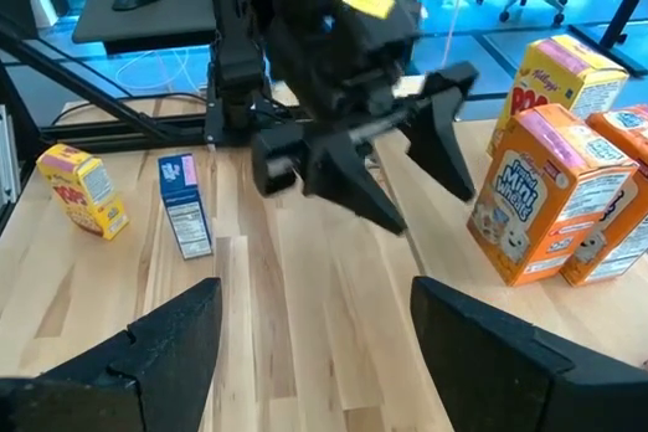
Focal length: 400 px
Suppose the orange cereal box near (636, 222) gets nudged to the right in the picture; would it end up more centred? no
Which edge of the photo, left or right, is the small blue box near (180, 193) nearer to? left
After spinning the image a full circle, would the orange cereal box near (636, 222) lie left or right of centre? right
